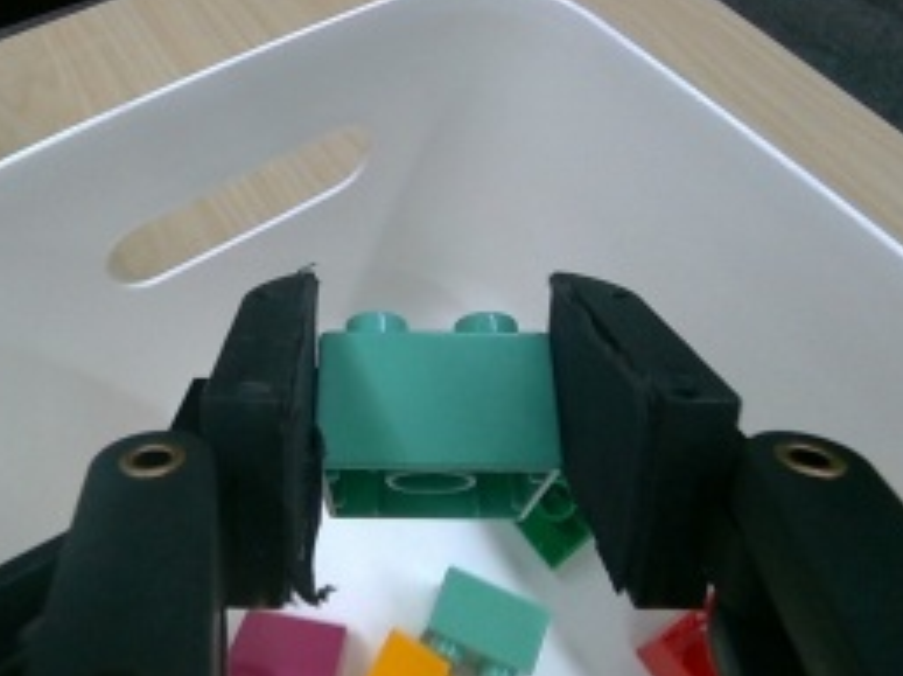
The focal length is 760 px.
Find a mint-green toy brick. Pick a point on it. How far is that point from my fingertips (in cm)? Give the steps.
Where the fingertips would meet: at (426, 327), depth ≈ 11.2 cm
Mint-green toy brick: at (488, 625), depth ≈ 21.6 cm
Forward = object depth − fingertip depth = 21.6 − 11.2 = 10.4 cm
Right of the fingertips ≈ 2.6 cm
Down from the fingertips ≈ 9.1 cm
Distance = √(forward² + right² + down²) = √(10.4² + 2.6² + 9.1²) = 14.1 cm
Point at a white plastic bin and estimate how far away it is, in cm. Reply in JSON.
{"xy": [554, 162], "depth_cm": 22.3}
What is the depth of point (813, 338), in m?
0.178
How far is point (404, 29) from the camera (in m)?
0.201
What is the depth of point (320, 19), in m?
0.420
